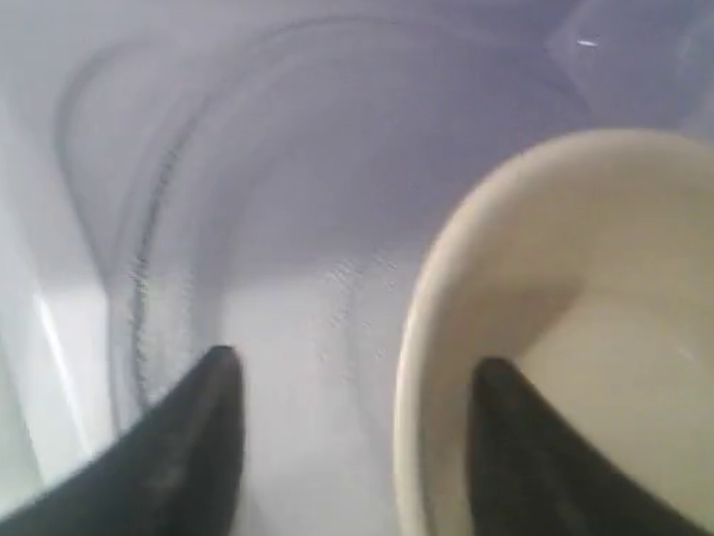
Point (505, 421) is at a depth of 0.094 meters.
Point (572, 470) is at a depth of 0.083 meters.
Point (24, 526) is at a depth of 0.067 meters.
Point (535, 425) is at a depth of 0.095 meters.
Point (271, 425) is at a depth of 0.212 meters.
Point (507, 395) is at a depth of 0.101 meters.
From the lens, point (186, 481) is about 0.080 meters away.
